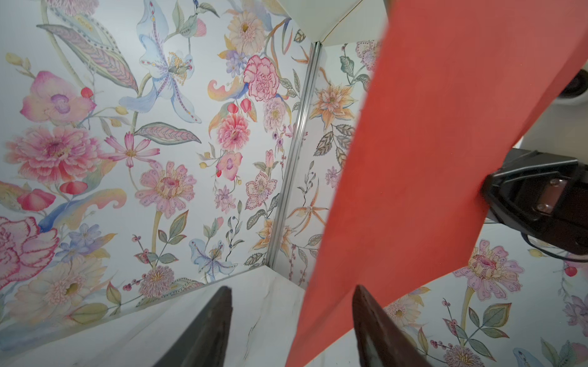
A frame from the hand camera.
Q: What's the camera depth reading for the spot at 291,118 (cm)?
A: 91.3
Q: Depth order question: does the spot at 122,84 come after the spot at 445,295 going away from the camera?
A: No.
Q: Checking: how far is the spot at 479,285 from my camera right now (cm)?
A: 58.7
Q: What's the range from the camera to the spot at 229,130 (cm)?
A: 68.5
Q: Tell me the distance from the viewpoint to the spot at 156,211. In cm, please.
A: 56.5
Q: How far into the scene is the spot at 112,21, counting from the camera (cm)?
A: 41.6
